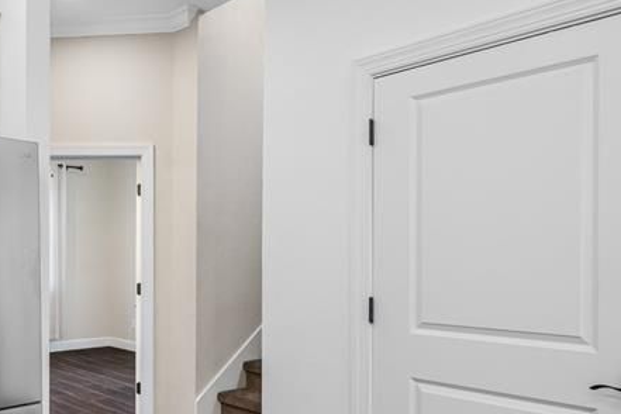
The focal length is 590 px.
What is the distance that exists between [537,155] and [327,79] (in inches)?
37.3

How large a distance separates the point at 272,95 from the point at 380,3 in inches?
25.2

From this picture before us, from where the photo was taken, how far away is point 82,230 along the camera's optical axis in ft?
25.6

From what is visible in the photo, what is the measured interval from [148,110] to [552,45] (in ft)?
8.97

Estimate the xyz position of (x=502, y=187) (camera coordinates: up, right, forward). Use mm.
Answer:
(51, 616, 2275)

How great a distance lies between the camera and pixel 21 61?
2405 millimetres

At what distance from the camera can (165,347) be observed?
158 inches

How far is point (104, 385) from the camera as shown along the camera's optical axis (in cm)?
553

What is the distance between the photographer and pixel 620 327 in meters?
2.04

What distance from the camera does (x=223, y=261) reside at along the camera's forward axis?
4.19m

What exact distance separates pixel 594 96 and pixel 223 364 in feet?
9.36

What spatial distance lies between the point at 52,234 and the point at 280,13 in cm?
559

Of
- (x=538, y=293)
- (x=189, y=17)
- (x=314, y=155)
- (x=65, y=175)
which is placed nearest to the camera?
(x=538, y=293)

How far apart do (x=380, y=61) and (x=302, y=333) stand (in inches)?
47.7

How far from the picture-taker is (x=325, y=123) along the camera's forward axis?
2.75 metres

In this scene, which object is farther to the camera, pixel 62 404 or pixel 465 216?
pixel 62 404

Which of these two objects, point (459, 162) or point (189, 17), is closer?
point (459, 162)

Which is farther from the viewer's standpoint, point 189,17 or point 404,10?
point 189,17

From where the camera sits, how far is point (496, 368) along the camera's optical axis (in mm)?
2230

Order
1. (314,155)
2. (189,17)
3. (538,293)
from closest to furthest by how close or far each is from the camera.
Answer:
(538,293) → (314,155) → (189,17)

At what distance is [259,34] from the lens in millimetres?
4624

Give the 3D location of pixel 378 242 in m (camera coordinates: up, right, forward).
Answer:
(-0.16, 0.24, 2.55)

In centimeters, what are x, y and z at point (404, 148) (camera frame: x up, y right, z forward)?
(22, 33, 250)
